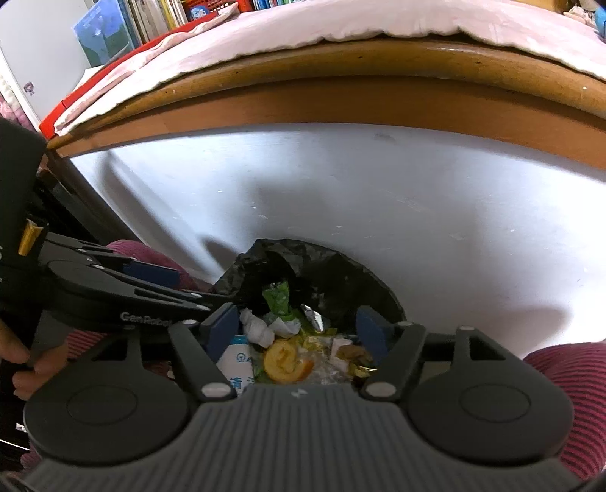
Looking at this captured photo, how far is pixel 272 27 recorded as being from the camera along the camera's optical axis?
0.192 metres

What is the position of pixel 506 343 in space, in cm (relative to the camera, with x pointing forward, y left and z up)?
(37.6, -36.4, -17.7)

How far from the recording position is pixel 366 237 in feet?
1.089

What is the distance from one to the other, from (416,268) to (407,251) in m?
0.035

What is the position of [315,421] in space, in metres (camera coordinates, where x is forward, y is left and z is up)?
(0.047, -0.003, -0.035)

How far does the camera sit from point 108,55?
19.17 inches

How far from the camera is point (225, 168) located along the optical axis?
0.341m

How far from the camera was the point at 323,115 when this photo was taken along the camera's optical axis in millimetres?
195

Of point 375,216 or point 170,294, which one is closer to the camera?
point 170,294

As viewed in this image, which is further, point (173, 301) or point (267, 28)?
point (267, 28)

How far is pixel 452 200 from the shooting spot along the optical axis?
0.760ft

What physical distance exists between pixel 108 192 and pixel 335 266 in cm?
64.4

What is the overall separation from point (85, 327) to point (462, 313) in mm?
440

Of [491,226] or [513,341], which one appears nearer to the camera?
[491,226]

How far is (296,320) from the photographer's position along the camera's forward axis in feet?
1.296

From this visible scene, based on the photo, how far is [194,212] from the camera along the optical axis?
48.2cm

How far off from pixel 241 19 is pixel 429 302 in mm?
636
